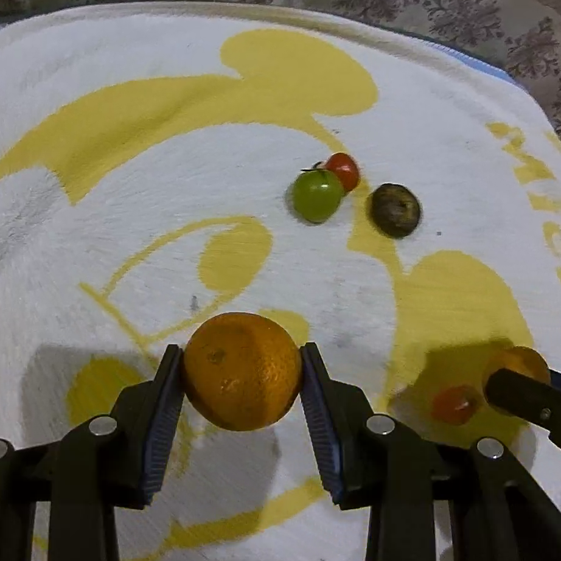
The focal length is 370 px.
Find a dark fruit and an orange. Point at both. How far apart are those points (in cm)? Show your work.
Dark fruit: pixel (395, 210), depth ≈ 24.2 cm
Orange: pixel (243, 366), depth ≈ 10.4 cm
Difference across the image ≈ 12.4 cm
Depth difference = 24.2 − 10.4 = 13.8 cm
Total distance = √(difference across the image² + depth difference²) = √(12.4² + 13.8²) = 18.6 cm
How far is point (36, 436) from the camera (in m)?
0.168
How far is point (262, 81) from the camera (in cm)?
30.1
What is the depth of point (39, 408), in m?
0.175
